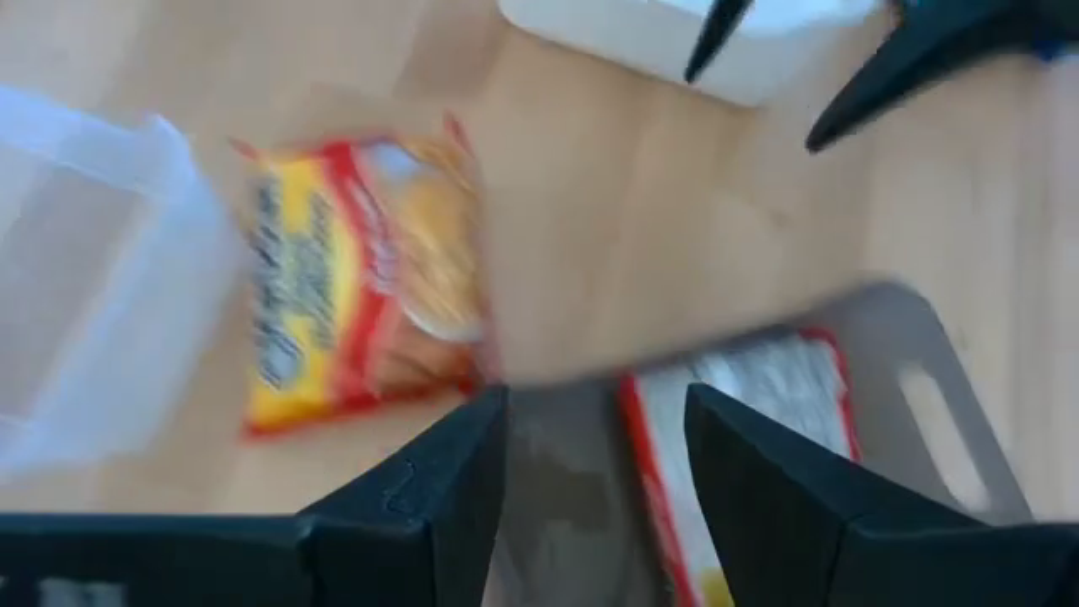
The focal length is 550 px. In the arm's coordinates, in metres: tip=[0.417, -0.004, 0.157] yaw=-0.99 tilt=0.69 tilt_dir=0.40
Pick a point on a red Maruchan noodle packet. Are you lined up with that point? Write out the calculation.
Red Maruchan noodle packet: at (368, 294)
Spot straight below the gripper: (518, 457)
Offset right in the picture ≈ -0.068 m
Offset up in the picture ≈ 0.065 m
Picture right, in the arm's axes = (cos(yaw), sin(yaw)) = (cos(-0.99), sin(-0.99)) = (0.549, -0.836)
Picture up, in the arm's axes = (-sin(yaw), cos(yaw)) = (0.836, 0.549)
Move = offset right × picture right + offset up × picture up = -0.068 × (0.549, -0.836) + 0.065 × (0.836, 0.549) = (0.017, 0.093) m
Goal = tip + move = (0.417, -0.004) + (0.017, 0.093) = (0.434, 0.089) m
Length of the move = √(0.017² + 0.093²) = 0.095 m
Lined up (within 0.02 m)? 0.095 ≥ 0.02, so no
